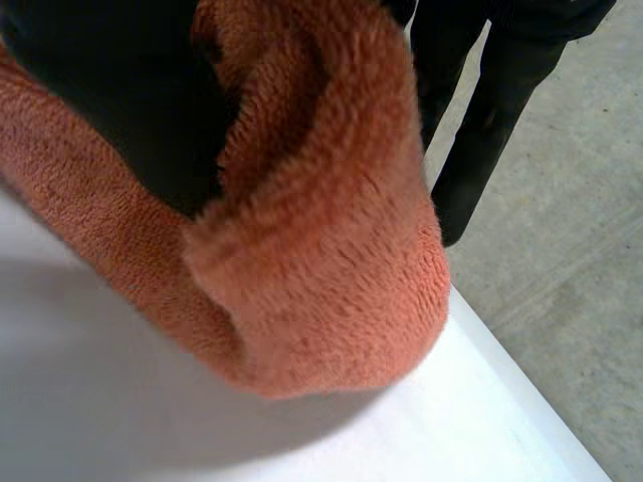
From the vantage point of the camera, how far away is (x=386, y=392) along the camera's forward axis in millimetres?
207

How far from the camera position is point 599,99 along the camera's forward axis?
55.2 cm

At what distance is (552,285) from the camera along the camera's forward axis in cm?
53.7

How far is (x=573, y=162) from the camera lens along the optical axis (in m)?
0.554

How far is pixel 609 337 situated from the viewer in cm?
48.8

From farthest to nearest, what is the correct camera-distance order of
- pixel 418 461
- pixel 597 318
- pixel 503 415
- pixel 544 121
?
pixel 544 121 > pixel 597 318 > pixel 503 415 > pixel 418 461

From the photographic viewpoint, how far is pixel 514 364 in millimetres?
534

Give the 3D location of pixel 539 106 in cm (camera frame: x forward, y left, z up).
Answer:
(59.7, -33.6, 19.9)

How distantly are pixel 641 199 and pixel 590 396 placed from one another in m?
0.257

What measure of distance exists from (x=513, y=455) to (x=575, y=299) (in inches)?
12.86

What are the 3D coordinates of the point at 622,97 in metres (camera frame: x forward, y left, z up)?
(0.536, -0.416, 0.191)

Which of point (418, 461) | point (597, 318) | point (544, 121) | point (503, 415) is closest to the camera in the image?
point (418, 461)

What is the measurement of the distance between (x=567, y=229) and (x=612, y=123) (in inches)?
6.22

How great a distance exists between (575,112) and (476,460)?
1.769 ft

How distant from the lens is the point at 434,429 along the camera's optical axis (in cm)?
21.6

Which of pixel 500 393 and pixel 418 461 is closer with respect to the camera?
pixel 418 461

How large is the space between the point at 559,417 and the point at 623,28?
540 millimetres

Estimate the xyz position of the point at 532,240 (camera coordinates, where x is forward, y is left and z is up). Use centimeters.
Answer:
(56.3, -30.7, -0.4)

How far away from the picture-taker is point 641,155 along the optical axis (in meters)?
0.509

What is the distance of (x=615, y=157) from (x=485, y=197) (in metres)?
0.170

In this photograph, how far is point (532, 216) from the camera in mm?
570
